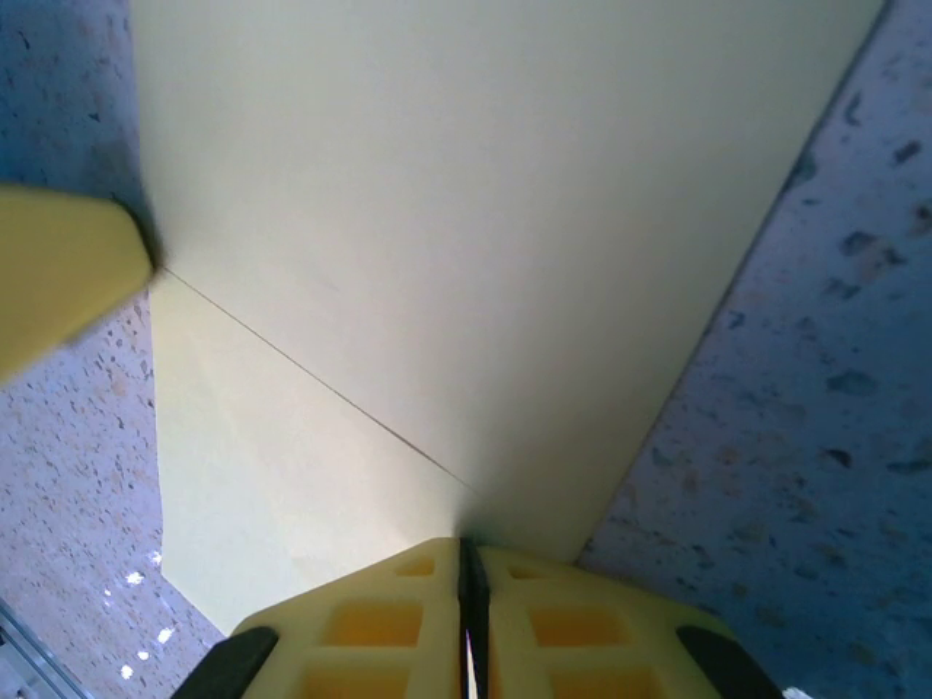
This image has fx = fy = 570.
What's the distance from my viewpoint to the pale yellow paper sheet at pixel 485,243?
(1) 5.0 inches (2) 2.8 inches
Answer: (2) 2.8 inches
